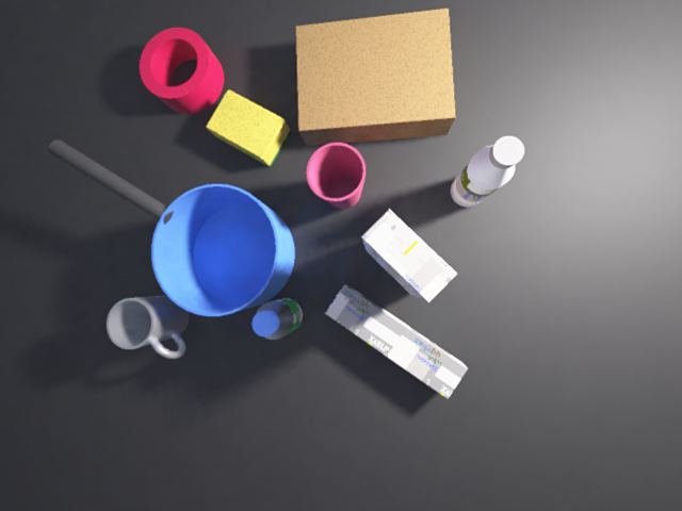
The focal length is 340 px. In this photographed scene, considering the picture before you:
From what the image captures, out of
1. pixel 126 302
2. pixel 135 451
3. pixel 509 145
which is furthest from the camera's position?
pixel 135 451

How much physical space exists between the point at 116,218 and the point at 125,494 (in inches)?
16.97

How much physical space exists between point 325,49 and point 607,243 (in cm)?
47.9

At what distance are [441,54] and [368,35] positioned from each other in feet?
0.345

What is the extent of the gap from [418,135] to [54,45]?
2.126 ft

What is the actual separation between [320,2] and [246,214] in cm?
36.1

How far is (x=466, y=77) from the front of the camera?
1.665 ft

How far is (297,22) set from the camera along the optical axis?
0.543 metres

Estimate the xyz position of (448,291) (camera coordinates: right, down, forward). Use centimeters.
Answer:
(15.5, 5.2, 48.9)

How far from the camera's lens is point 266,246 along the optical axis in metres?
0.518

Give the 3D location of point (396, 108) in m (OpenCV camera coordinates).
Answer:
(0.076, -0.201, 0.459)

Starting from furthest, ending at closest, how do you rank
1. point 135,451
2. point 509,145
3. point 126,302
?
point 135,451 → point 126,302 → point 509,145

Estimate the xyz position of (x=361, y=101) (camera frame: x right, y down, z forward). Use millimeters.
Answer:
(29, -212, 465)

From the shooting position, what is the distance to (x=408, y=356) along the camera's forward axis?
45.0cm

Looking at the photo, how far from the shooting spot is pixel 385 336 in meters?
0.455

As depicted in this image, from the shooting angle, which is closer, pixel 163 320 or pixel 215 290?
pixel 163 320

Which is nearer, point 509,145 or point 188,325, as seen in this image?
point 509,145

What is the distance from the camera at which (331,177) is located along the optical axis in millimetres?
500

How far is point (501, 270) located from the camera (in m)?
0.483

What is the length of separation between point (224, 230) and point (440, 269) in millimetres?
349

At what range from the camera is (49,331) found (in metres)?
0.552

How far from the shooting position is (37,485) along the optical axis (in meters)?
0.535
